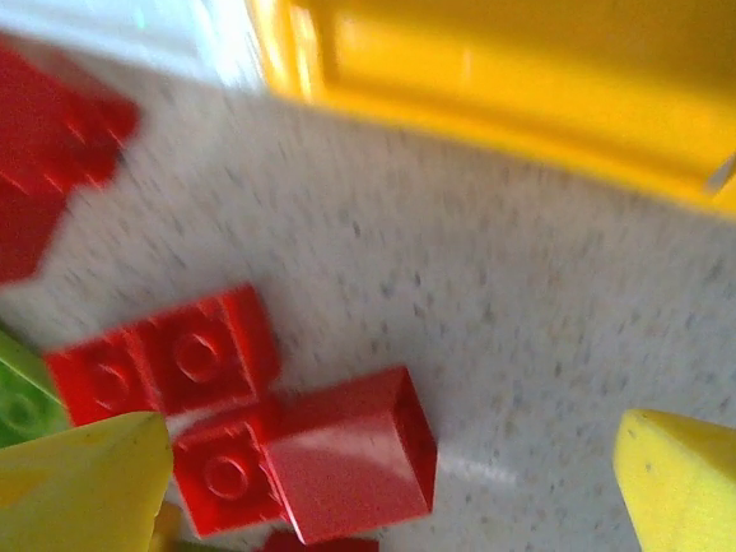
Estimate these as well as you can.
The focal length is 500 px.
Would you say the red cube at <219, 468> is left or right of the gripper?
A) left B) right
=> A
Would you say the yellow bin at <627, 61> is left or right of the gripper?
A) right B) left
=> A
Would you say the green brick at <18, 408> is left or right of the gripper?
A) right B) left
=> B
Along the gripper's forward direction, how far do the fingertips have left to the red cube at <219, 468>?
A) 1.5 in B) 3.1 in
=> A
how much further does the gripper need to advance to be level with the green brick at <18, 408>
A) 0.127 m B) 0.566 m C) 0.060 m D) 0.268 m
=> C
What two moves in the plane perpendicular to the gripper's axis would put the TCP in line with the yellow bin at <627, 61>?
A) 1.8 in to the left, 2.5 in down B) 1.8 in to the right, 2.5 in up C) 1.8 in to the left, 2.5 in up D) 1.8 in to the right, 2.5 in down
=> B
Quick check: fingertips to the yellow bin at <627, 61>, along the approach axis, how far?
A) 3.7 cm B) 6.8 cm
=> A
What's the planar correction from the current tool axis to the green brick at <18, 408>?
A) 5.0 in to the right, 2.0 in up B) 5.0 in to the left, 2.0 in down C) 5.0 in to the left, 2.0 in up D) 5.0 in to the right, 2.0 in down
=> B
